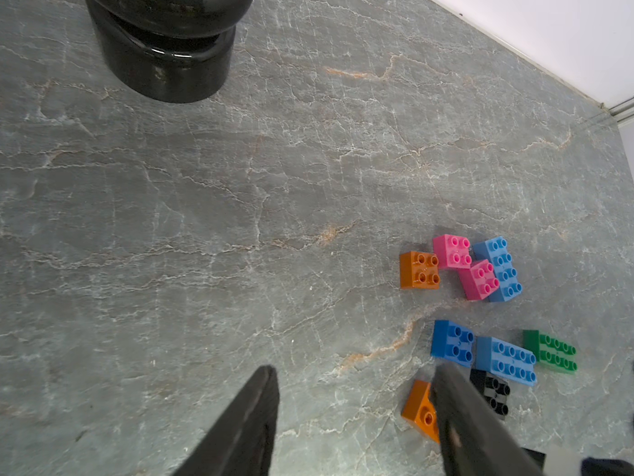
How far forward of the tool tip is the glossy black pot near [161, 15], along the tool axis?
1) 13.5 cm
2) 26.7 cm
3) 52.7 cm
=> 1
In this wrist-cam shot, should you move up or down to point straight at the glossy black pot near [161, 15]?
1) up
2) down
=> 1
lateral offset of the glossy black pot near [161, 15] from the gripper fingers?
1) left 10.6 cm
2) right 10.6 cm
=> 1
